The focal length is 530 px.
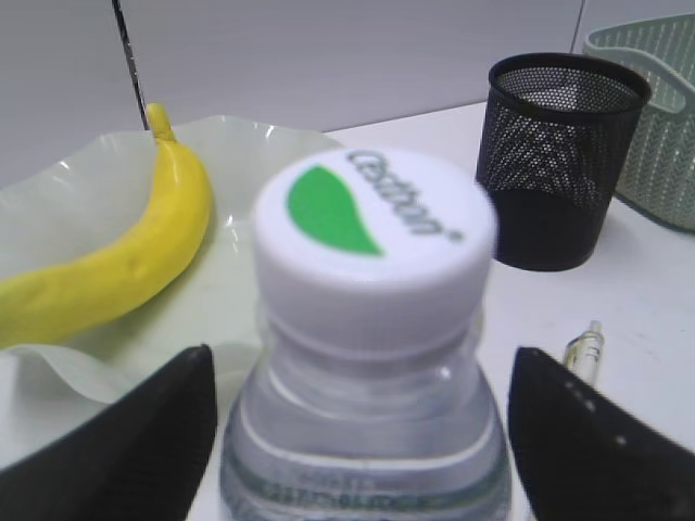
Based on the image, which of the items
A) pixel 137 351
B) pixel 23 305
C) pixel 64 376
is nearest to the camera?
pixel 64 376

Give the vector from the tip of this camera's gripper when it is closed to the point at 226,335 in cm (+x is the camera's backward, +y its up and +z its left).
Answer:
(-15.7, -1.8, 6.5)

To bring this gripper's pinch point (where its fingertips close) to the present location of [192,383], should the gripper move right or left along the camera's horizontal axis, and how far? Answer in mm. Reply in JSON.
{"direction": "left", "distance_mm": 33}

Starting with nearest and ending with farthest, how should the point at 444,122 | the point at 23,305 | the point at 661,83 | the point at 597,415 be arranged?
the point at 597,415, the point at 23,305, the point at 661,83, the point at 444,122

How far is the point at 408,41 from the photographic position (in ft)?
1.440

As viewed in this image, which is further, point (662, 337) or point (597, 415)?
point (662, 337)

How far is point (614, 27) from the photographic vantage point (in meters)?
0.376

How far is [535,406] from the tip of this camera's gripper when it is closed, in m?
0.038

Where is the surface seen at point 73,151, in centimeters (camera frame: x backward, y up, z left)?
(-39.3, 6.5, 20.1)

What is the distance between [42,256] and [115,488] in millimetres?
249

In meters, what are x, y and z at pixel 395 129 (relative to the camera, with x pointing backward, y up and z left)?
(-0.454, 0.094, -0.041)

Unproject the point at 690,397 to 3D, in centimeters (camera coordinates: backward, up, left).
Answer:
(-24.5, -7.2, -15.5)

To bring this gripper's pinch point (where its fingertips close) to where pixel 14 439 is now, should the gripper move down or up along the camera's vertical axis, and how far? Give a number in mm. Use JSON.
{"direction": "down", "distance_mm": 55}

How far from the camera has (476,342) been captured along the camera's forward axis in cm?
26.4

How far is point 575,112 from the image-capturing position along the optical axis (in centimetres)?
25.3

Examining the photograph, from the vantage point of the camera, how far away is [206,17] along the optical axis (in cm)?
37.2

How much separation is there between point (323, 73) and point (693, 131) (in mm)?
259

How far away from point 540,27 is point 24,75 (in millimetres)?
410

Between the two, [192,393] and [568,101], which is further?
[568,101]

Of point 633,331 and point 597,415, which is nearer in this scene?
point 597,415

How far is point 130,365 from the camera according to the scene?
0.263 meters

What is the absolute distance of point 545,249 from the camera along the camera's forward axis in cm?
30.6

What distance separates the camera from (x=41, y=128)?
0.376m

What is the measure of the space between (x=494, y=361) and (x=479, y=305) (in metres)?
0.030

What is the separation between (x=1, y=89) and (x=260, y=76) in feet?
0.564

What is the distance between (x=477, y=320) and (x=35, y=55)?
322 mm

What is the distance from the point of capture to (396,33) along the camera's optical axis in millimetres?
430
